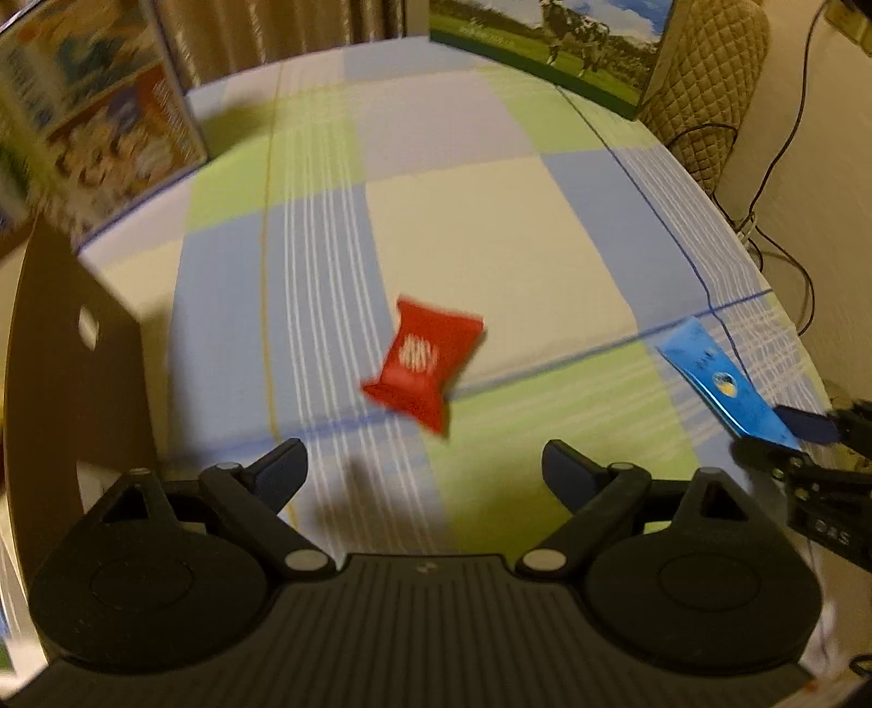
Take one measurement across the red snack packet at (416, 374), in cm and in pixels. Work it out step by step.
Real size ≈ 6.0 cm
Opposite edges: (402, 415), (441, 309)
Size in the image = √((441 - 402)² + (415 - 309)²) = 113 px
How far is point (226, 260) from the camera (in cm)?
25.5
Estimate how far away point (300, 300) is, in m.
0.24
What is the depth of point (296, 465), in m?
0.13
